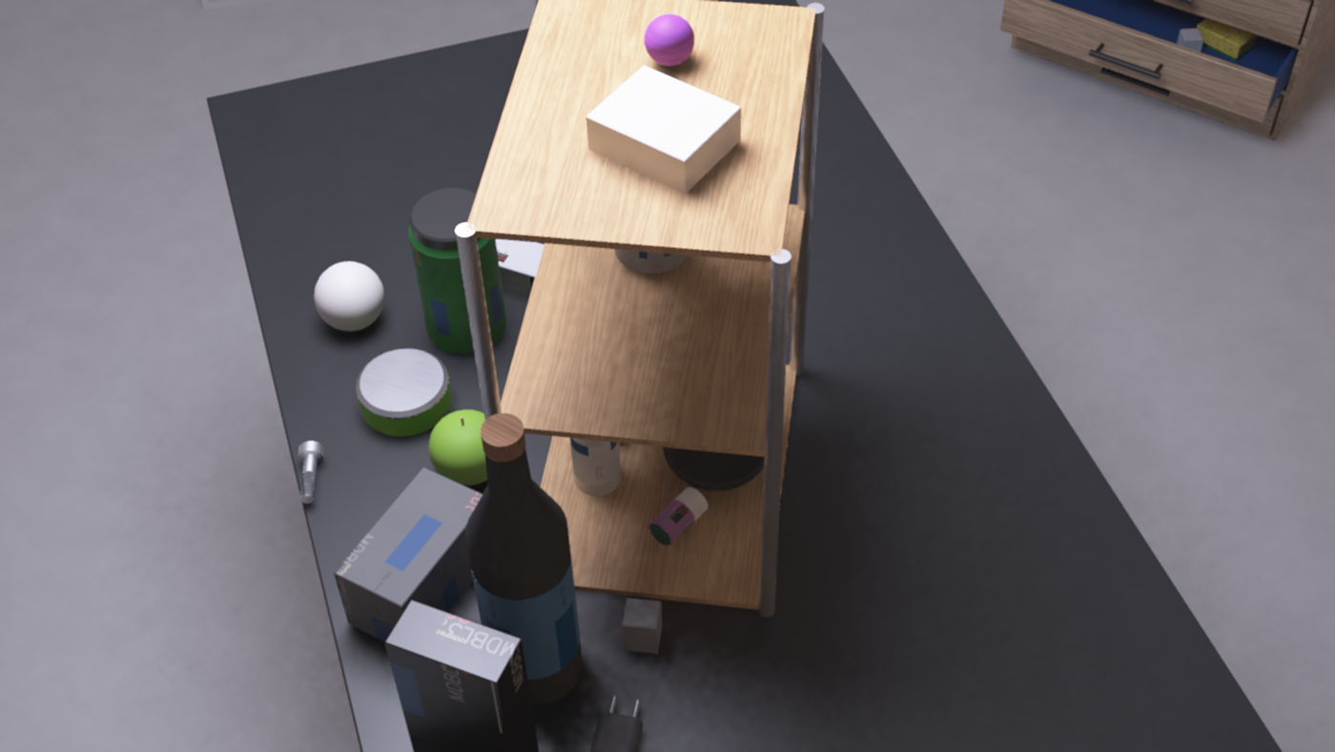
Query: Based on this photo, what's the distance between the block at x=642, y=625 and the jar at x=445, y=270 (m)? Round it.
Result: I'd say 0.4 meters.
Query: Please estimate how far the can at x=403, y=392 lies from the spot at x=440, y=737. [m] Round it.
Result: Somewhere around 0.4 meters.
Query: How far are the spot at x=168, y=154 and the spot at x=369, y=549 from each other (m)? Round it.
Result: They're about 1.9 meters apart.
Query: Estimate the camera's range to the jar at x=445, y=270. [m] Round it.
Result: The camera is 1.5 meters from the jar at x=445, y=270.
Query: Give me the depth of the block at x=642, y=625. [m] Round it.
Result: It's roughly 1.4 meters from the lens.
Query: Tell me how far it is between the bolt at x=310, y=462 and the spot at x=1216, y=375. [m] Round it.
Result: Estimated: 1.6 meters.
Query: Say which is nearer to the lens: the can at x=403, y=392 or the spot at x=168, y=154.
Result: The can at x=403, y=392, it seems.
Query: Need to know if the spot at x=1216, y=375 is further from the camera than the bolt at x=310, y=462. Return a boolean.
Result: True
